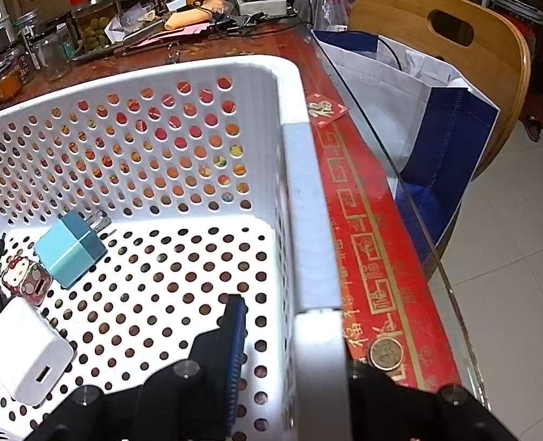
**Question:** What's the depth of the white charger in this frame in cm? Just the number.
**Answer:** 14.2

**Question:** what is distance of the Hello Kitty charger to the camera
(Unit: cm) Just the number.
**Answer:** 19.0

**Question:** Is pixel (x=249, y=375) farther from the camera than pixel (x=304, y=58)? True or false?
**Answer:** False

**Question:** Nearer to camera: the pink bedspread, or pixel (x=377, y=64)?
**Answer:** No pink bedspread visible

